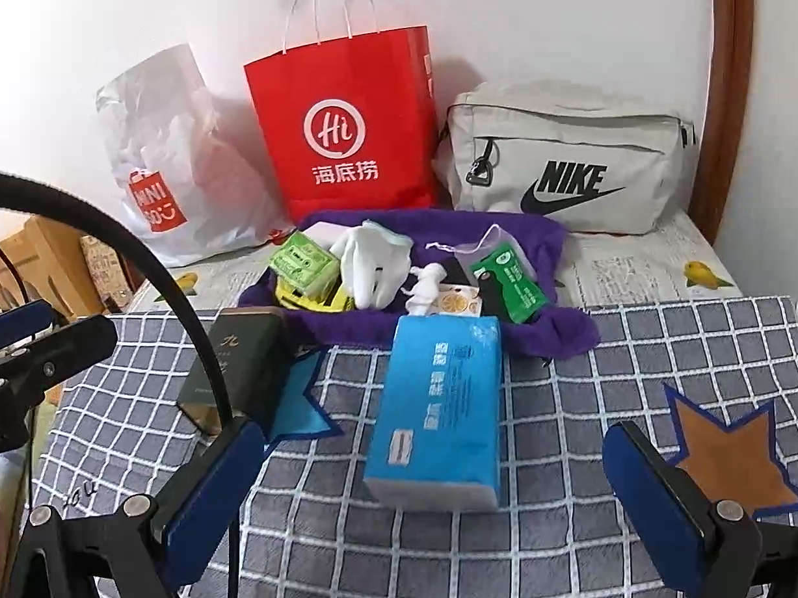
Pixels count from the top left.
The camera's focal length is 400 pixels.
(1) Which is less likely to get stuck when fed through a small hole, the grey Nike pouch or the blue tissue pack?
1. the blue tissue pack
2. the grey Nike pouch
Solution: 1.
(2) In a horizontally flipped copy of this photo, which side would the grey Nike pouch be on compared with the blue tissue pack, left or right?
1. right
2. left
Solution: 2.
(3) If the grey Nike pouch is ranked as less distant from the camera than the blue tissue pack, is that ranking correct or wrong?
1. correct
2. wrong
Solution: 2.
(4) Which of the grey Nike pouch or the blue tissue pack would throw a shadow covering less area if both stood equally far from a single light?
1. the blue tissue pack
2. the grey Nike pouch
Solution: 1.
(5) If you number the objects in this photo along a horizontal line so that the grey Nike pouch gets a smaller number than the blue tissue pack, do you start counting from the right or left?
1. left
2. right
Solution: 2.
